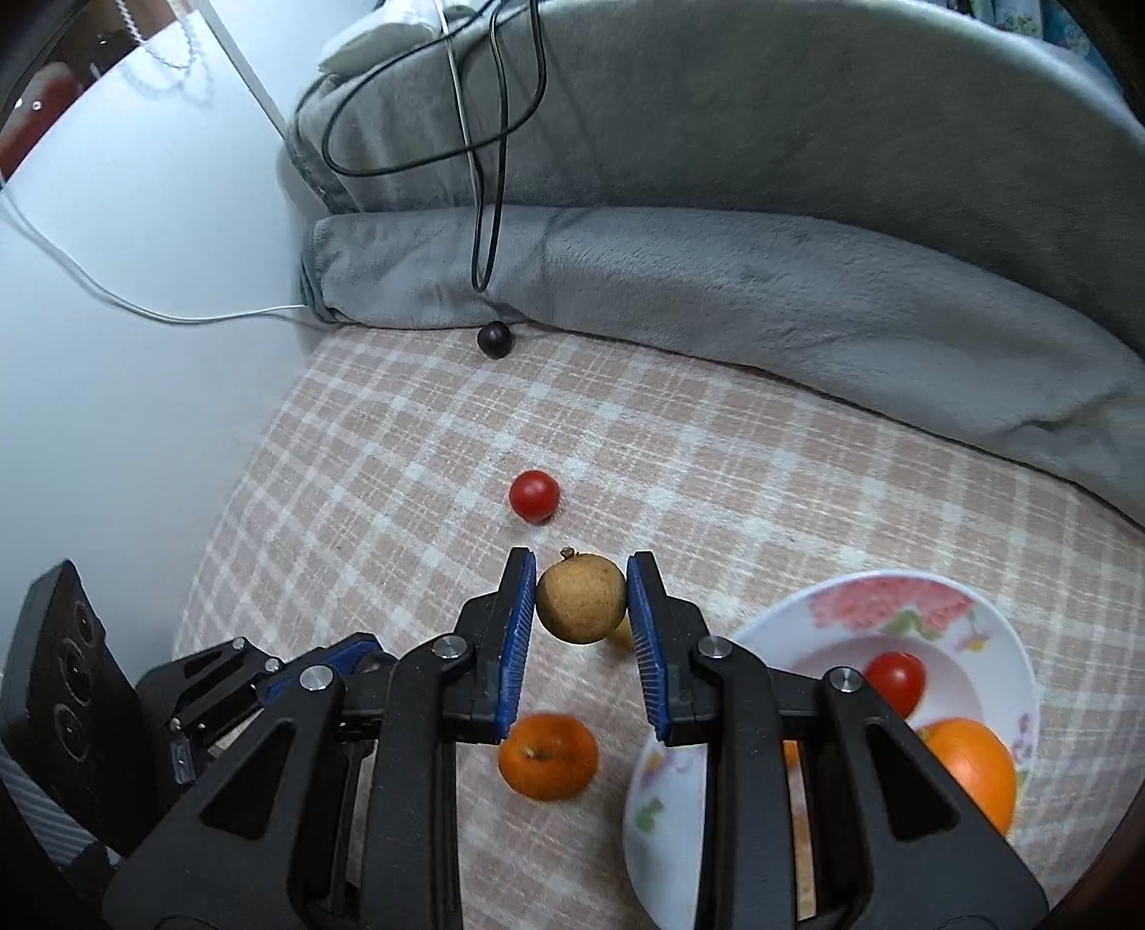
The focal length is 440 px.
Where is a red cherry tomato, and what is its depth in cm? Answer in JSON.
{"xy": [534, 495], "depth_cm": 21.1}
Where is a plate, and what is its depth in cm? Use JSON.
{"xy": [841, 621], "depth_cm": 13.7}
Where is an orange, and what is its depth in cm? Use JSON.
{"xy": [546, 760], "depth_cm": 13.6}
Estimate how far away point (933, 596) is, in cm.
12.3
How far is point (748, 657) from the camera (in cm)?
7.5
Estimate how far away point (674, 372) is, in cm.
24.4
